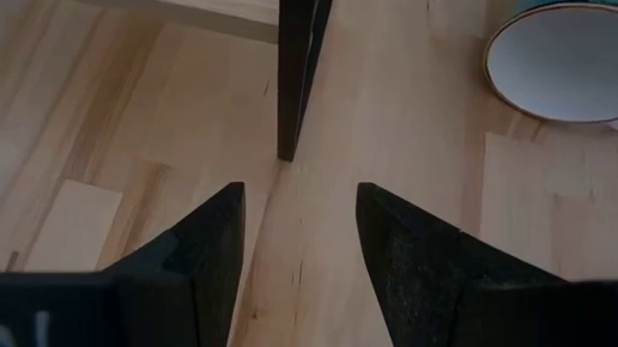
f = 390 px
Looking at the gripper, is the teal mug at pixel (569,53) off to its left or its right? right
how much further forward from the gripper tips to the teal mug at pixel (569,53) approx. 0.141m
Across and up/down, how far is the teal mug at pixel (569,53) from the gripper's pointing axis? right 0.170m / up 0.024m
